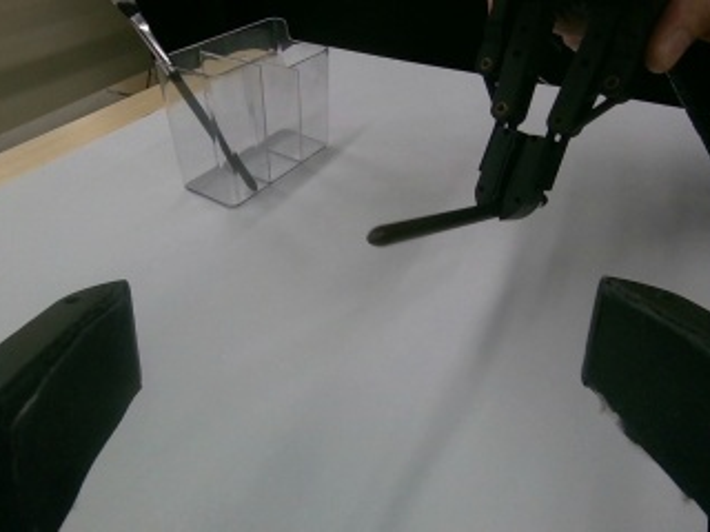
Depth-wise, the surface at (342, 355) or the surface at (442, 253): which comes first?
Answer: the surface at (342, 355)
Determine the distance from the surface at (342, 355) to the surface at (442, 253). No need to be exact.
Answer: 11 cm
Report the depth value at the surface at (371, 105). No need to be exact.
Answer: 51 cm
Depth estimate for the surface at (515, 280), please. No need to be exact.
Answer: 31 cm
